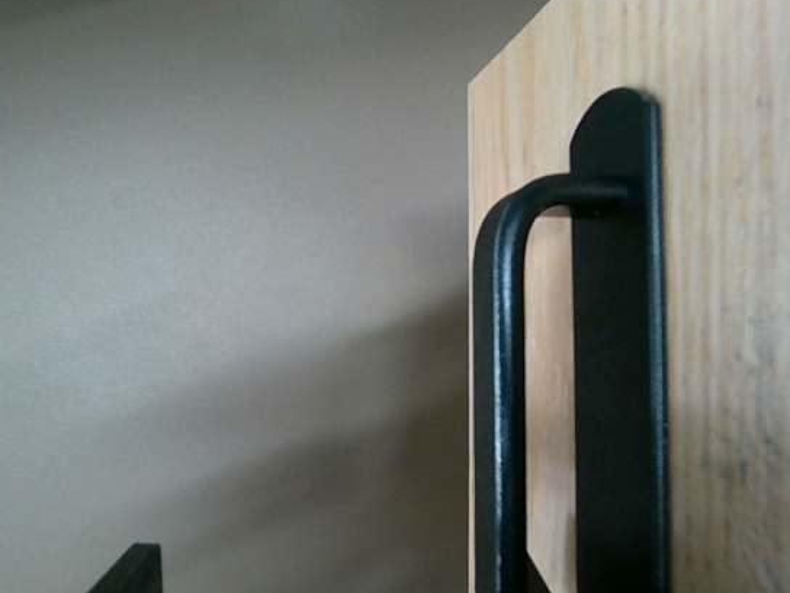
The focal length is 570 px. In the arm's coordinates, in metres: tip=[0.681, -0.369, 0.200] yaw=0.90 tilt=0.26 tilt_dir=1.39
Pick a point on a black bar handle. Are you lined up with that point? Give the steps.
Black bar handle: at (498, 441)
Going straight down, the gripper lands at: (270, 416)
Gap right in the picture ≈ 0.027 m
Gap up in the picture ≈ 0.035 m, ignoring height (the point only appears below the landing spot because of the viewpoint)
Picture right, in the arm's axes = (cos(yaw), sin(yaw)) = (cos(0.90), sin(0.90)) = (0.622, 0.783)
Picture up, in the arm's axes = (-sin(yaw), cos(yaw)) = (-0.783, 0.622)
Move = gap right · picture right + gap up · picture up = 0.027 · (0.622, 0.783) + 0.035 · (-0.783, 0.622) = (-0.011, 0.043) m
Target = tip + move = (0.681, -0.369) + (-0.011, 0.043) = (0.670, -0.326) m
Distance to move = √((-0.011)² + 0.043²) = 0.044 m
Lined up (within 0.02 m)? 0.044 ≥ 0.02, so no
